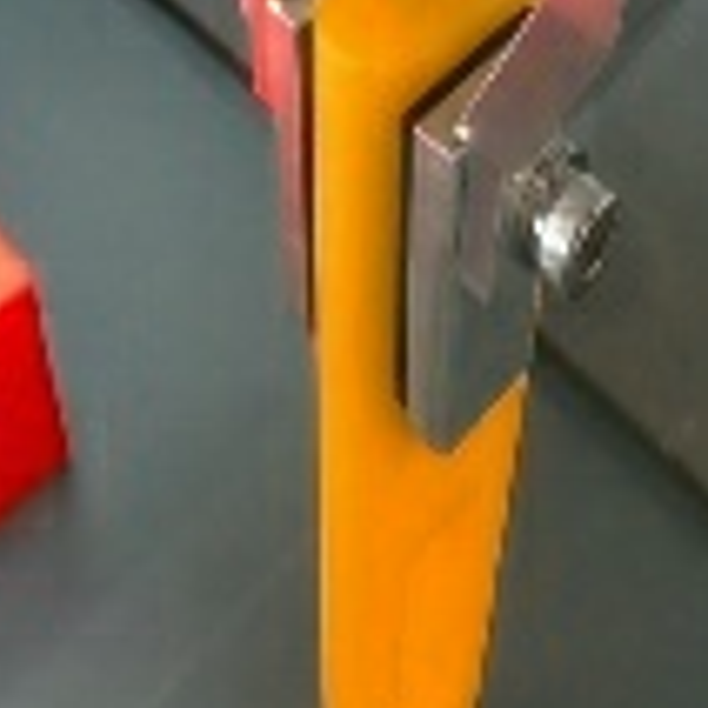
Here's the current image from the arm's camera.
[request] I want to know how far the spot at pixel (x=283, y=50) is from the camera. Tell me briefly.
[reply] I'd say 0.134m.
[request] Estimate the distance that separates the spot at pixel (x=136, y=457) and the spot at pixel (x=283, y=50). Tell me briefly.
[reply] roughly 0.168m
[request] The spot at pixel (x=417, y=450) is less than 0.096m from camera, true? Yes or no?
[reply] no
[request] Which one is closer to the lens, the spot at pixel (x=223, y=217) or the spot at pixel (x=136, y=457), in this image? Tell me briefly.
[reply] The spot at pixel (x=136, y=457), it seems.
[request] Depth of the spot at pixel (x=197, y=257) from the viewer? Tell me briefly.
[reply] Its depth is about 0.330m.
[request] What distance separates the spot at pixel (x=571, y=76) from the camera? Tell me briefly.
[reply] I'd estimate 0.110m.
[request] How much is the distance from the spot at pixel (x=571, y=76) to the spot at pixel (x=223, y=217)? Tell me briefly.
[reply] About 0.239m.
